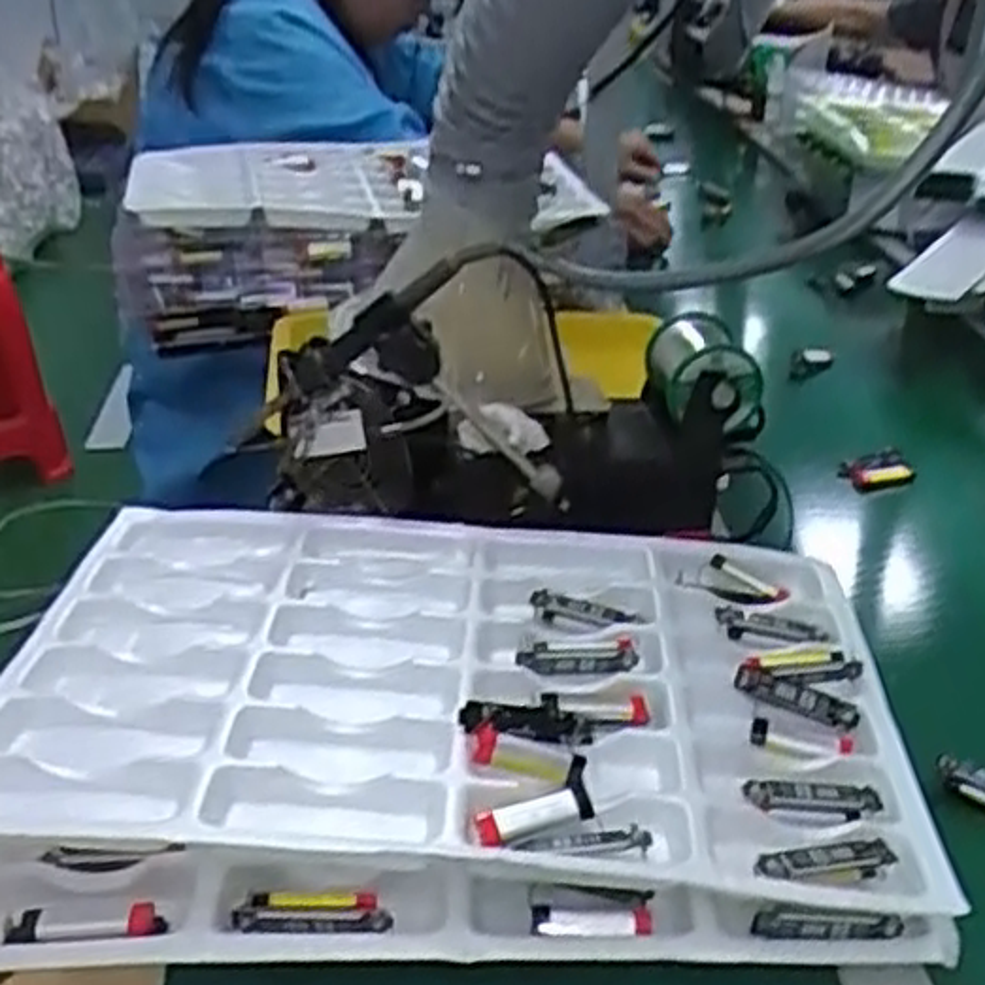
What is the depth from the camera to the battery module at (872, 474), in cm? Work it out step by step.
Edge pixels: (839, 477), (910, 463)
Physical size across the line of sight ≈ 6.3 cm
Size in the image = √((910 - 839)² + (477 - 463)²) = 72 px
Focal length ≈ 1200 px
Distance from the camera = focal length · physical size / size in the image = 1200 · 6.3 / 72 = 105.0 cm
